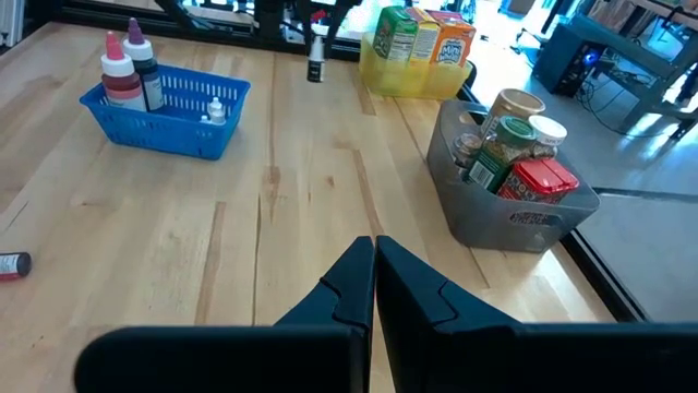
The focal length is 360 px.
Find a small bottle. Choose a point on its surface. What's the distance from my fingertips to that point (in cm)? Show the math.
Where the fingertips would meet: pixel (381, 254), depth ≈ 10.9 cm
Small bottle: pixel (120, 76), depth ≈ 35.8 cm
Ahead = object depth - fingertip depth = 35.8 - 10.9 = 24.9 cm
Right of the fingertips ≈ -24.1 cm
Down from the fingertips ≈ -13.8 cm
Distance = √(ahead² + right² + down²) = √(24.9² + (-24.1)² + (-13.8)²) = 37.3 cm
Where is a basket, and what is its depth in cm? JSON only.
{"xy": [168, 130], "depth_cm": 38.4}
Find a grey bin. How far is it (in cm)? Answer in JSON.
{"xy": [488, 218], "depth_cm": 36.2}
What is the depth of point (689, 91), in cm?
302.2
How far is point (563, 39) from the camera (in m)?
3.100
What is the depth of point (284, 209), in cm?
38.6
